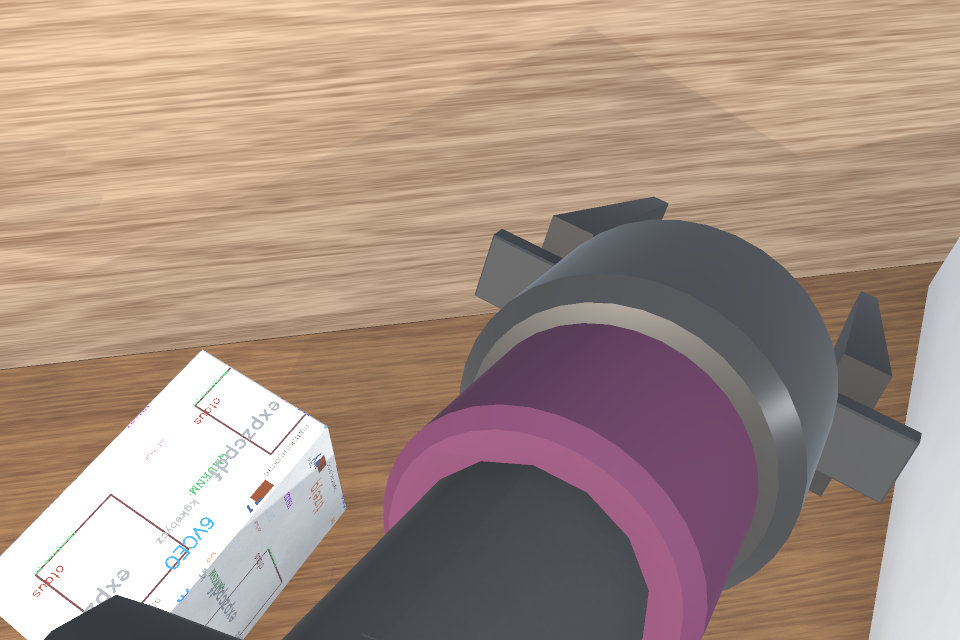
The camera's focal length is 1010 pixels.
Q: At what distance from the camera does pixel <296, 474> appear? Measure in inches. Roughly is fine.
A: It's about 15 in away.
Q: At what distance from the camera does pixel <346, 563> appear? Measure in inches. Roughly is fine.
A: It's about 17 in away.
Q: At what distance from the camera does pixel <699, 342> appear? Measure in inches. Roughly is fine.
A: It's about 7 in away.
